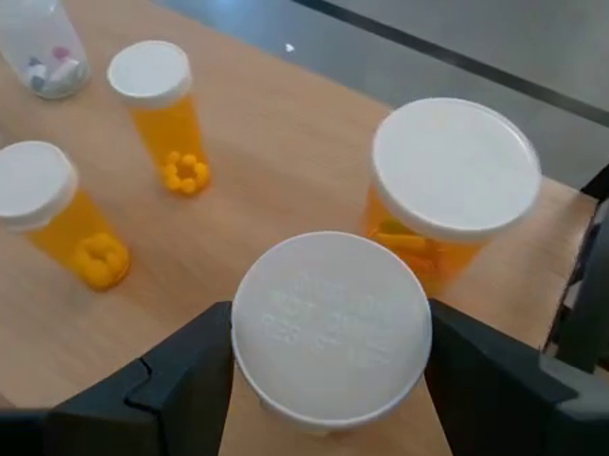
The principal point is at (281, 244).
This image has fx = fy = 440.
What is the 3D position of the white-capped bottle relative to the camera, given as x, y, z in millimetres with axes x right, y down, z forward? 9, 18, 94
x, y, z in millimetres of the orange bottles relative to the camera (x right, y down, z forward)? -66, -8, 122
